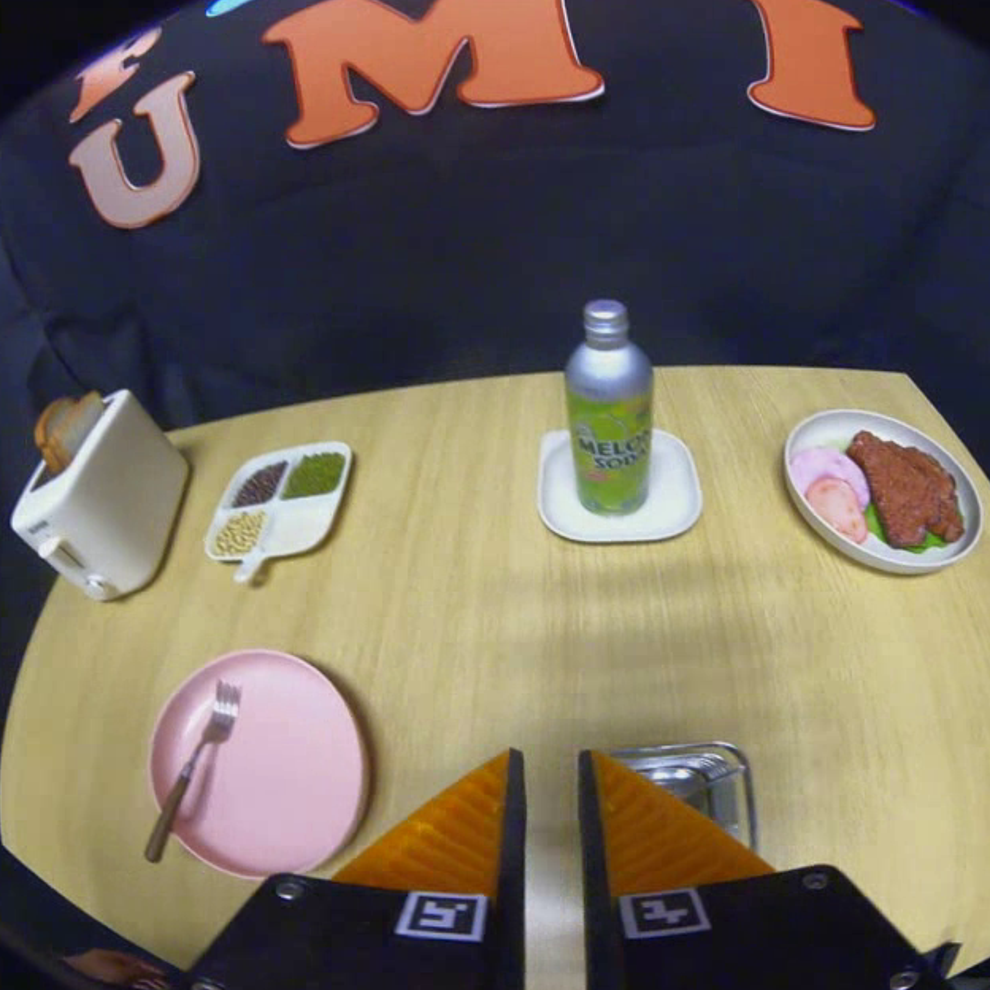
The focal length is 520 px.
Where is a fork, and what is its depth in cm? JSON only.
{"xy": [227, 689], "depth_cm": 35.2}
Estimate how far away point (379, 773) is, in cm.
31.2
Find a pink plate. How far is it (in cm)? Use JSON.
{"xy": [270, 811], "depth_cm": 28.8}
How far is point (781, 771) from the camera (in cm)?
28.0
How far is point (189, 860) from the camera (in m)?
0.257
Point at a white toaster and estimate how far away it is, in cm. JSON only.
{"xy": [122, 502], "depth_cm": 40.9}
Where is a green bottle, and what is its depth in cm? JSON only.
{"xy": [608, 375], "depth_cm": 31.9}
